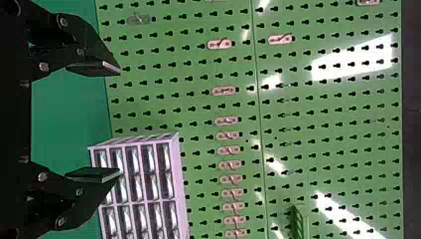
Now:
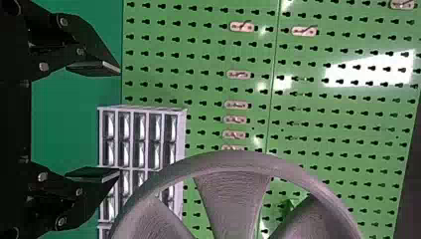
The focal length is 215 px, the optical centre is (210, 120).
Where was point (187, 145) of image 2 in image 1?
[184, 168]
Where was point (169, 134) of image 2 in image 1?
[163, 162]
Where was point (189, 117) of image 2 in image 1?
[181, 139]
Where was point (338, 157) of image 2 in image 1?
[334, 156]
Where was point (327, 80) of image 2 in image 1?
[310, 82]
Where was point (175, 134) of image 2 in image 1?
[169, 162]
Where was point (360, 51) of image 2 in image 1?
[338, 49]
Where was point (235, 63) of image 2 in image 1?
[219, 80]
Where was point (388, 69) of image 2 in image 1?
[367, 62]
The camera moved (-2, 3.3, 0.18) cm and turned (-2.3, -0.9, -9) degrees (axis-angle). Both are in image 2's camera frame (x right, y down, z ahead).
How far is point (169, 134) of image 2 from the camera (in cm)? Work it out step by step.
Same point in image 1: (163, 162)
Lens distortion: small
With the camera's turn undone = (163, 162) rotated by (2.3, 0.9, 9) degrees = (162, 146)
Parallax in y = 146 - 134 = 12 px
Pixels from centre = 146 - 120 = 26 px
Depth = (focal length · move down - pixels from centre · move ahead) / parallax = (215 · 3.3 - 26 · 0.18) / 12 = (709.5 - 4.68) / 12 = 704.82 / 12 = 58.7 cm
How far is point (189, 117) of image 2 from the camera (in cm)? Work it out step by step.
Same point in image 1: (181, 139)
Lens distortion: small
With the camera's turn undone = (181, 139) rotated by (2.3, 0.9, 9) degrees = (183, 126)
Parallax in y = 126 - 117 = 9 px, too small to triangulate
Estimated depth ≈ 73.7 cm
